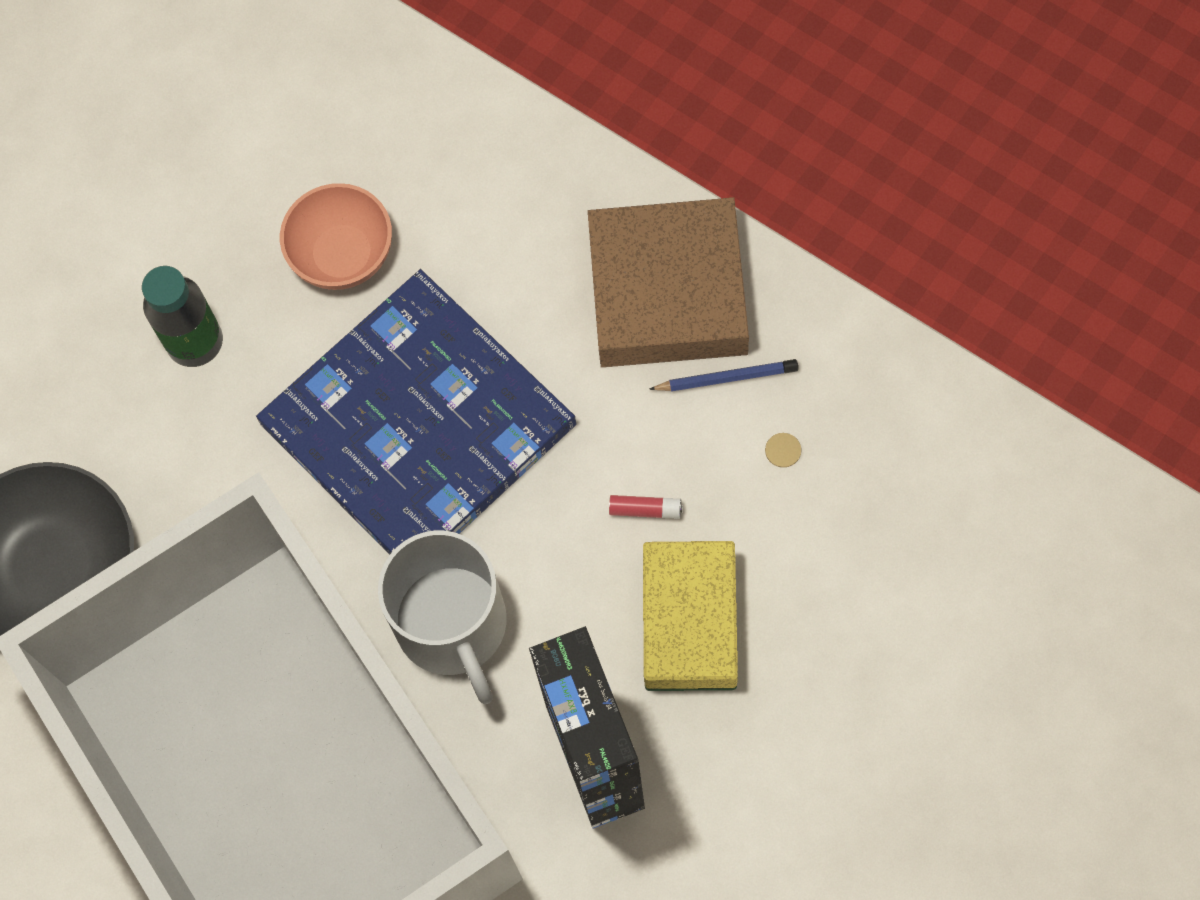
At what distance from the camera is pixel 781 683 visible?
1.542 metres

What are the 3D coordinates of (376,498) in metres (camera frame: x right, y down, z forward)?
(-0.156, 0.034, 1.576)

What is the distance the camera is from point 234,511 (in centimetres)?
148.1

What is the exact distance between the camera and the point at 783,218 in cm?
241.9

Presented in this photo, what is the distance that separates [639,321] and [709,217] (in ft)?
0.310

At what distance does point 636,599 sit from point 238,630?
277mm

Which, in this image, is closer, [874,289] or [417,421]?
[417,421]

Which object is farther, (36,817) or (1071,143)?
(1071,143)

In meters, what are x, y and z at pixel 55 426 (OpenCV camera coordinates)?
(-0.393, -0.017, 1.627)

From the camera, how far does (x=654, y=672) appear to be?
1.513 meters

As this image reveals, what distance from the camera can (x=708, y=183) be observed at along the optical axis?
7.994 ft

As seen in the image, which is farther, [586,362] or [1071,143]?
[1071,143]

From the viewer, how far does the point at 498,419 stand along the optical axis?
1.592 m

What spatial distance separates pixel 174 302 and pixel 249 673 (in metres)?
0.261

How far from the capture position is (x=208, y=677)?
1557 mm

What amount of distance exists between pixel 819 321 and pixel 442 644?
0.375 m

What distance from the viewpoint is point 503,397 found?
159.7 centimetres
